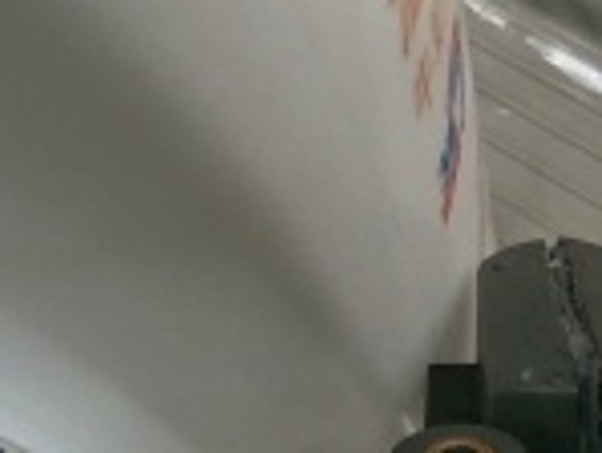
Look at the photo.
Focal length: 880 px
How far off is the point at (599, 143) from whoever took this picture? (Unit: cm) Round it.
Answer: about 18 cm
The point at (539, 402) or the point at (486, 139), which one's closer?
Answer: the point at (539, 402)
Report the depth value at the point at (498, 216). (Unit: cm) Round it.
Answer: about 18 cm
